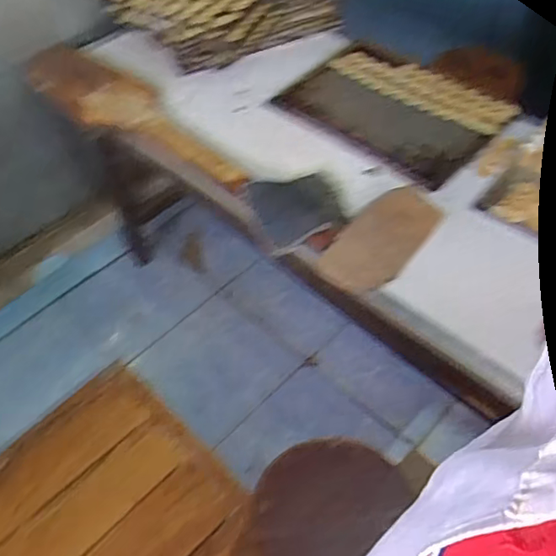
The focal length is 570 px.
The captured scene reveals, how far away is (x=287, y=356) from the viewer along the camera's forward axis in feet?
5.844

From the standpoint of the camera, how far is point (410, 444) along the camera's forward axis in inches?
62.13

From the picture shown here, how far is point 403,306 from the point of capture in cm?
94.1

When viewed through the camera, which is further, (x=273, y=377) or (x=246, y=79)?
(x=273, y=377)

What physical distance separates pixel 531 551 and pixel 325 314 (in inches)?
65.90

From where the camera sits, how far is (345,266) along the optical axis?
3.188ft

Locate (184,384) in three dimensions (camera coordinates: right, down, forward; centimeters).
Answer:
(-27.6, 31.6, 168.7)

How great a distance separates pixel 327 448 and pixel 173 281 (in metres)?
1.207

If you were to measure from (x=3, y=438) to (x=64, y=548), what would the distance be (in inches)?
24.04

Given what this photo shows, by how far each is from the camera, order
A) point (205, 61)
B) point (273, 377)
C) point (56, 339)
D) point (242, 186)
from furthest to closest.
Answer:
1. point (56, 339)
2. point (273, 377)
3. point (205, 61)
4. point (242, 186)

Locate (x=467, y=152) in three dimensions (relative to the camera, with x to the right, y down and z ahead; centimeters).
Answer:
(39.2, -25.9, 117.9)

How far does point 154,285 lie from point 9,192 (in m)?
0.594

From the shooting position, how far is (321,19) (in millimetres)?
1545

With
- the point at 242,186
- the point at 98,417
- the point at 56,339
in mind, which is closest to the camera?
the point at 242,186

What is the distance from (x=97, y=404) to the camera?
1550 millimetres

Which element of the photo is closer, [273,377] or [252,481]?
[252,481]

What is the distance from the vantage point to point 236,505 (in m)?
1.322

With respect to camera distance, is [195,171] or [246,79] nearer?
[195,171]

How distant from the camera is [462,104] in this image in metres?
1.264

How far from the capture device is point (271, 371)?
174.2cm

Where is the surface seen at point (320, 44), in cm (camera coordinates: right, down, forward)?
(11.7, -64.5, 156.9)

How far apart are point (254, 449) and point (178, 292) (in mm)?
688

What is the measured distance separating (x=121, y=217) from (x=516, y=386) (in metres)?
1.422
